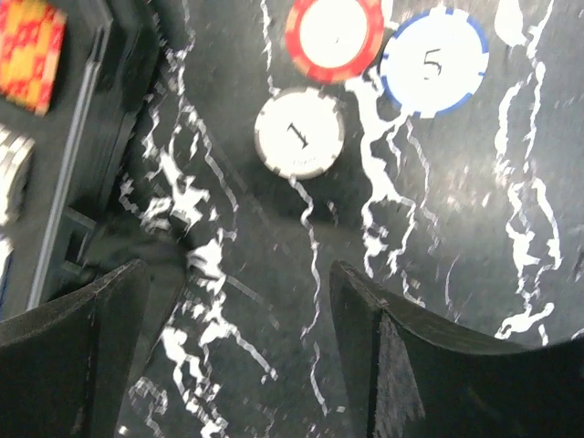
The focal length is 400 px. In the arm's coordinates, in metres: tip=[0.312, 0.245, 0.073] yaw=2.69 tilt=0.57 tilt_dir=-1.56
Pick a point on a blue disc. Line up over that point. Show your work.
Blue disc: at (437, 50)
Going straight down, the gripper lands at: (271, 217)
Gap right in the image ≈ 0.067 m
Gap up in the image ≈ 0.077 m
Image right, in the arm's axes = (cos(yaw), sin(yaw)) = (cos(2.69), sin(2.69)) = (-0.900, 0.436)
Image up, in the arm's axes = (-sin(yaw), cos(yaw)) = (-0.436, -0.900)
Move = gap right * image right + gap up * image up = 0.067 * (-0.900, 0.436) + 0.077 * (-0.436, -0.900) = (-0.094, -0.040) m
New position = tip + move = (0.312, 0.245) + (-0.094, -0.040) = (0.218, 0.205) m
Length of the move = sqrt((-0.094)^2 + (-0.040)^2) = 0.102 m
Lined up before the move (within 0.02 m)? 0.102 >= 0.02, so no
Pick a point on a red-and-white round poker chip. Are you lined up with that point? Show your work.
Red-and-white round poker chip: at (335, 27)
Going straight down, the gripper lands at: (271, 217)
Gap right in the image ≈ 0.027 m
Gap up in the image ≈ 0.086 m
Image right, in the arm's axes = (cos(yaw), sin(yaw)) = (cos(2.69), sin(2.69)) = (-0.900, 0.436)
Image up, in the arm's axes = (-sin(yaw), cos(yaw)) = (-0.436, -0.900)
Move = gap right * image right + gap up * image up = 0.027 * (-0.900, 0.436) + 0.086 * (-0.436, -0.900) = (-0.062, -0.066) m
New position = tip + move = (0.312, 0.245) + (-0.062, -0.066) = (0.250, 0.179) m
Length of the move = sqrt((-0.062)^2 + (-0.066)^2) = 0.091 m
Lined up (within 0.02 m)? 0.091 >= 0.02, so no
